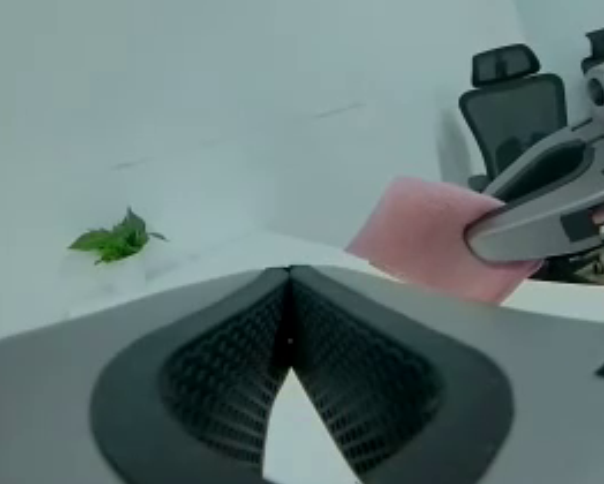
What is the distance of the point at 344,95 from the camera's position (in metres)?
1.321

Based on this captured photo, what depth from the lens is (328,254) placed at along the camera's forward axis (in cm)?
85.6

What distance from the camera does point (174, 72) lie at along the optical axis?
87.6cm

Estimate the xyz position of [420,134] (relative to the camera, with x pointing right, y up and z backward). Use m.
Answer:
(0.624, 0.523, -1.705)

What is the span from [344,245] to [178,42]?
3.183 ft

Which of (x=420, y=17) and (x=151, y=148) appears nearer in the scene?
(x=151, y=148)

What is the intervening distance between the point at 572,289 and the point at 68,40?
119.2 cm

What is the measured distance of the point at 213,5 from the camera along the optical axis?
89.8cm

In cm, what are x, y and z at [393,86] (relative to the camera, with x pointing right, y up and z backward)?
(45.1, 71.6, -152.1)

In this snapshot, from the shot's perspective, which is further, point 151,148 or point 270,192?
point 270,192

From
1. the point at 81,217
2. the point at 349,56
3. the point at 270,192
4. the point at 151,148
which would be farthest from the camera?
the point at 349,56

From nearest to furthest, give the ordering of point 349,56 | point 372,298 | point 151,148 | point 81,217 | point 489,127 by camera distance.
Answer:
point 372,298 < point 81,217 < point 151,148 < point 349,56 < point 489,127

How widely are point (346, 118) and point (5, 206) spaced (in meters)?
1.194

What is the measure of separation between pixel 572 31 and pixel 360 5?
69.65 inches

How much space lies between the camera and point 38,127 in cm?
69.5

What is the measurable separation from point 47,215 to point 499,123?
189.8 centimetres

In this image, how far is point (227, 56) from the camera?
967 millimetres

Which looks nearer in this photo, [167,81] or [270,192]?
[167,81]

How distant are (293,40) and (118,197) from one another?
2.692ft

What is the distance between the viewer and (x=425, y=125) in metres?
1.730

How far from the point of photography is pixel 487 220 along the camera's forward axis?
202 mm

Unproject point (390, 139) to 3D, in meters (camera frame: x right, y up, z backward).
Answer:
(0.417, 0.454, -1.545)

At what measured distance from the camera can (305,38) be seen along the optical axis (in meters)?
1.149
